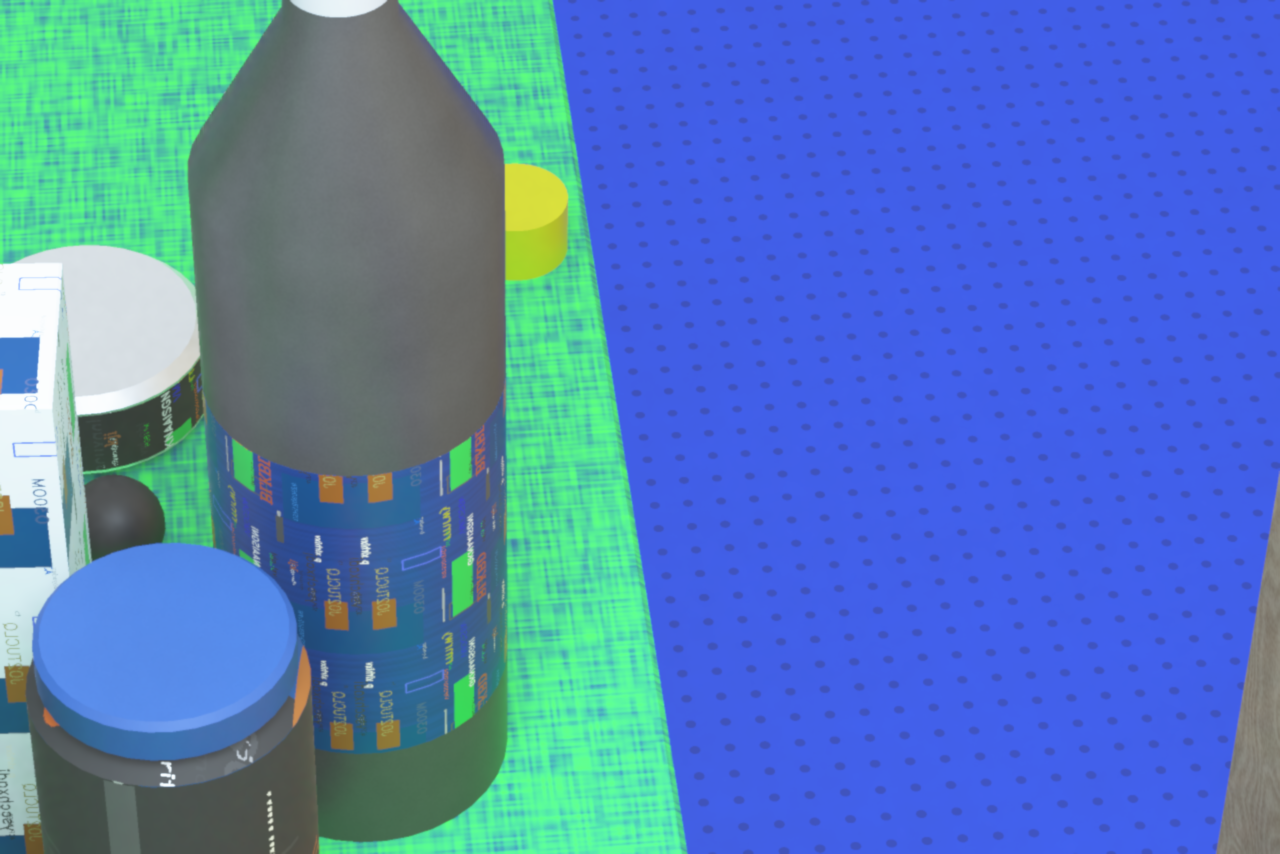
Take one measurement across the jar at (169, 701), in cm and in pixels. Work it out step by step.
Physical size ≈ 7.7 cm
Edge pixels: (27, 709), (311, 694)
Size in the image = √((311 - 27)² + (709 - 694)²) = 284 px
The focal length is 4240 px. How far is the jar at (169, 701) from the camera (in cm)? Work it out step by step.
Depth = focal length · physical size / size in the image = 4240 · 7.7 / 284 = 115.0 cm
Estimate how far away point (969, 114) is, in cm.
306.8
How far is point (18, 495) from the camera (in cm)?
117.3
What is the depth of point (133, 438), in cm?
140.9
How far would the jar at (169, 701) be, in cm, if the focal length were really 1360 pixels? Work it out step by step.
Depth = focal length · physical size / size in the image = 1360 · 7.7 / 284 = 36.9 cm
